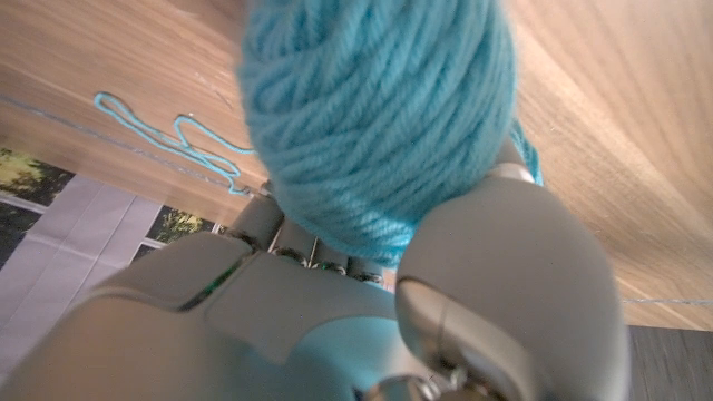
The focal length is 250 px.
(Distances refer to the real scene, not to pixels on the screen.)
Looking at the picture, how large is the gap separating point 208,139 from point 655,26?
0.341m

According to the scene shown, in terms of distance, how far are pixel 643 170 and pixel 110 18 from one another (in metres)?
0.386

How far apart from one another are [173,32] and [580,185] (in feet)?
1.068

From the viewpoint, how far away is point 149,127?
0.908ft

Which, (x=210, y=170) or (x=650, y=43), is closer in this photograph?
(x=650, y=43)

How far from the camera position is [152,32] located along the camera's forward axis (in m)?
0.171

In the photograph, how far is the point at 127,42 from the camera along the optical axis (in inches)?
7.22

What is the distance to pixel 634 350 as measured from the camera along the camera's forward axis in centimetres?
133.4

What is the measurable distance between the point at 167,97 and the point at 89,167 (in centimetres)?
37.6

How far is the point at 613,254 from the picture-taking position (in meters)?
0.297

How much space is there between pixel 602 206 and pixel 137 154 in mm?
549

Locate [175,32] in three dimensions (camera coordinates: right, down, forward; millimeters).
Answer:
(-125, -110, 167)

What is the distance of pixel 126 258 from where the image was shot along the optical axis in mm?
501

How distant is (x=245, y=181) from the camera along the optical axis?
1.129 feet

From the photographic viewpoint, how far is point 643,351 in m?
1.306

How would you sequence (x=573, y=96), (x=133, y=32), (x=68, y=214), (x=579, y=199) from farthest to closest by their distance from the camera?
1. (x=68, y=214)
2. (x=579, y=199)
3. (x=133, y=32)
4. (x=573, y=96)

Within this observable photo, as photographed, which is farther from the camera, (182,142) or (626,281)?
(626,281)

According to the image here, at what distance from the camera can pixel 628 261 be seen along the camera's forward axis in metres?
0.303

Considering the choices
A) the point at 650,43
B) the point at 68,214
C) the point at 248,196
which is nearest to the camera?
the point at 650,43

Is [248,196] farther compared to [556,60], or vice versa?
[248,196]

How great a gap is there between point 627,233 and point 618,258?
0.245ft

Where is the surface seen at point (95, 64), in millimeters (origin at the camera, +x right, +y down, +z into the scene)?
(-225, -114, 210)

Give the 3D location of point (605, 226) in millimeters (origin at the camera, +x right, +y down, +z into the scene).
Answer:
(247, 16, 251)
